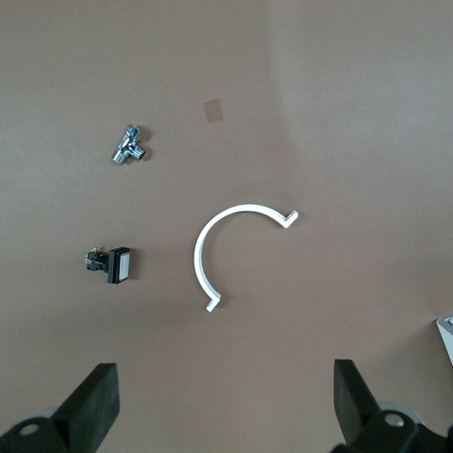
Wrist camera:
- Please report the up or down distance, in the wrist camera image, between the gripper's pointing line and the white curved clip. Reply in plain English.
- The white curved clip is 62mm up.
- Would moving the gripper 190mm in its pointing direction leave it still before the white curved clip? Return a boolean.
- true
